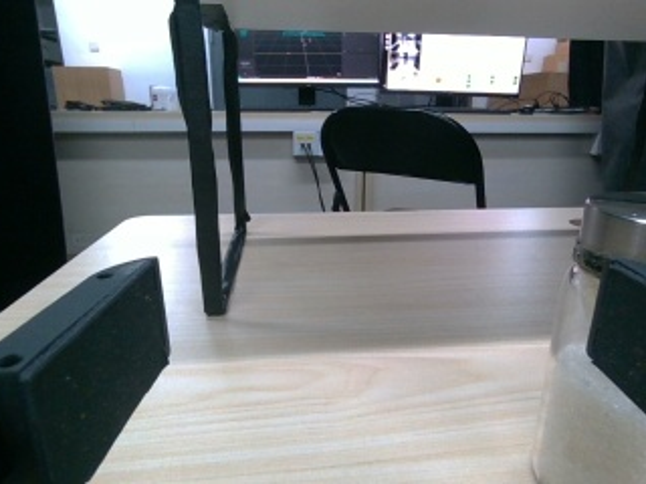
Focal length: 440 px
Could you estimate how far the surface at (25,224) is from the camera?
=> Depth: 50.5 in.
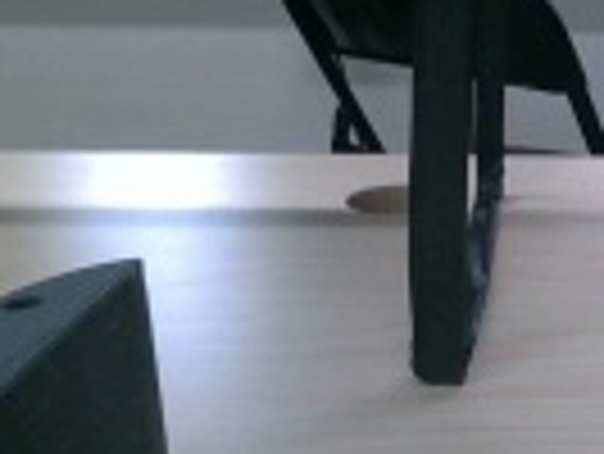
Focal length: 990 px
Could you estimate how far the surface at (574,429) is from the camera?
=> Depth: 12.3 in.
